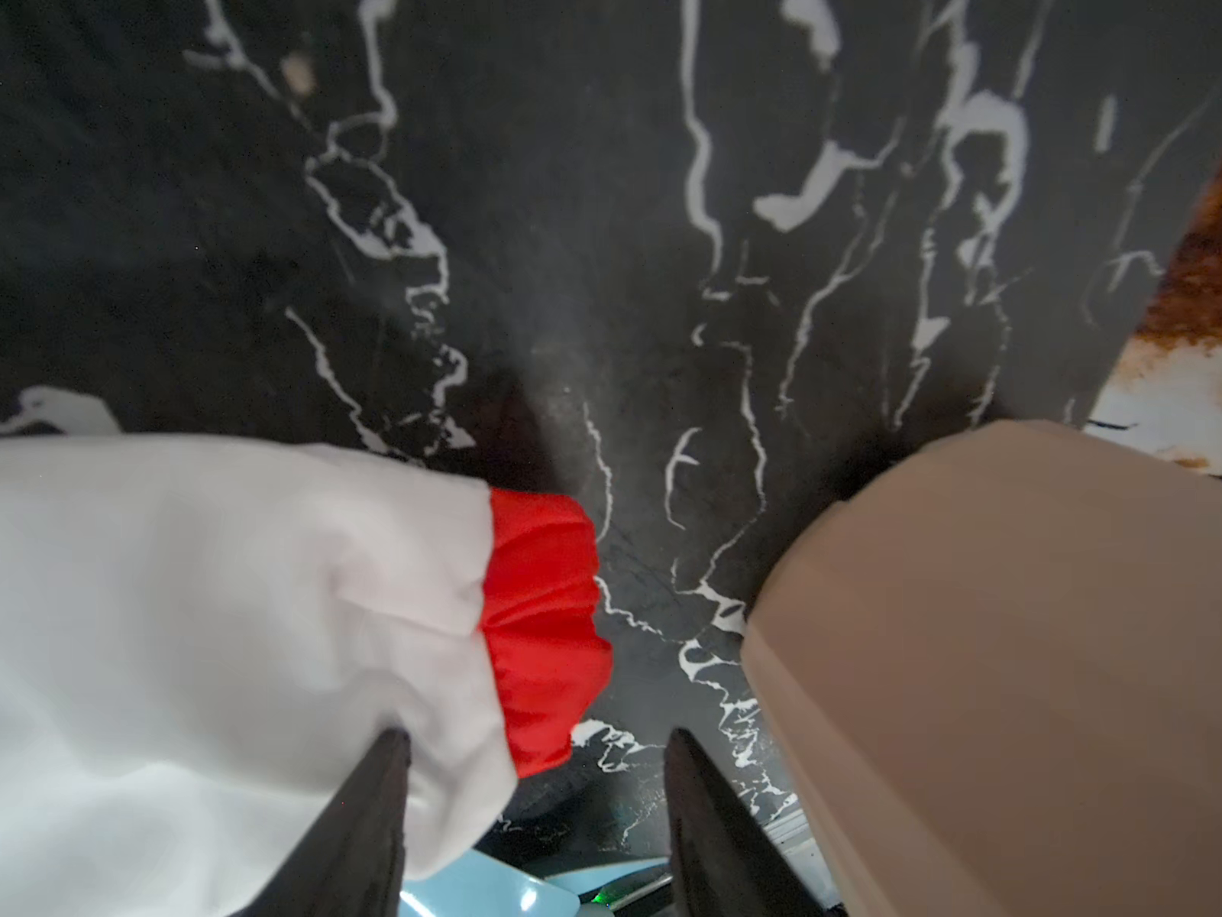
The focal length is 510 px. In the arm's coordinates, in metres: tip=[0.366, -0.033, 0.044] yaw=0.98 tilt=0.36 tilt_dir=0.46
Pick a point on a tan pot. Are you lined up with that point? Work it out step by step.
Tan pot: at (1016, 636)
Spot straight below the gripper: (534, 730)
Offset right in the picture ≈ 0.086 m
Offset up in the picture ≈ 0.018 m
Picture right, in the arm's axes = (cos(yaw), sin(yaw)) = (cos(0.98), sin(0.98)) = (0.557, 0.830)
Picture up, in the arm's axes = (-sin(yaw), cos(yaw)) = (-0.830, 0.557)
Move = offset right · picture right + offset up · picture up = 0.086 · (0.557, 0.830) + 0.018 · (-0.830, 0.557) = (0.033, 0.081) m
New position = tip + move = (0.366, -0.033) + (0.033, 0.081) = (0.399, 0.048) m
Length of the move = √(0.033² + 0.081²) = 0.087 m
Lined up (within 0.02 m)? 0.087 ≥ 0.02, so no
